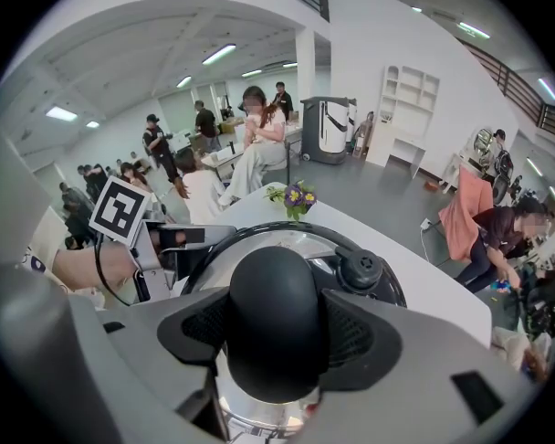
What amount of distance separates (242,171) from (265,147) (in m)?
0.312

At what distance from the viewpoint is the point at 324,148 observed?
2.008 m

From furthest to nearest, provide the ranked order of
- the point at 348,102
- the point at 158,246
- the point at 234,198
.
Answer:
1. the point at 348,102
2. the point at 234,198
3. the point at 158,246

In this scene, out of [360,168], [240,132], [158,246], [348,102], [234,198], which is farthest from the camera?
[240,132]

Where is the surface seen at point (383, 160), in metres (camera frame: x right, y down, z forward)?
(1.961, -1.138, 2.053)

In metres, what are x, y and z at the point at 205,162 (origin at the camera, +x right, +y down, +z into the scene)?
(-0.887, -0.740, 1.522)

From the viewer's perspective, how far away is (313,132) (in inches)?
76.68

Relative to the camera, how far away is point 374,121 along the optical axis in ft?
6.741

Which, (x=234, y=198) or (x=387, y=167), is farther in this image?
(x=387, y=167)

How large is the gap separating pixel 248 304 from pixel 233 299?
0.043ft

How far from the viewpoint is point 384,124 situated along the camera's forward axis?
5.481 feet

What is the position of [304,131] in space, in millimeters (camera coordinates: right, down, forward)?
(446, -1508, 2028)

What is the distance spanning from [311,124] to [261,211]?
210.5 cm

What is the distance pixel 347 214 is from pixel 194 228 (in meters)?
1.614

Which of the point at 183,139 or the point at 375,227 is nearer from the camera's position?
the point at 375,227

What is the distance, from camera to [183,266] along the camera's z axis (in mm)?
185

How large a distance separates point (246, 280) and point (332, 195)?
1.841 m

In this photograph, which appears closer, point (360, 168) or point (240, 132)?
point (360, 168)

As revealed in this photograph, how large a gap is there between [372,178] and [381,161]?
0.618 m

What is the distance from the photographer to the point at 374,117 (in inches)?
80.09

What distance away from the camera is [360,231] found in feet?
1.352

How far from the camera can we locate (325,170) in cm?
211.9

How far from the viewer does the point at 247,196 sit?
0.584 meters
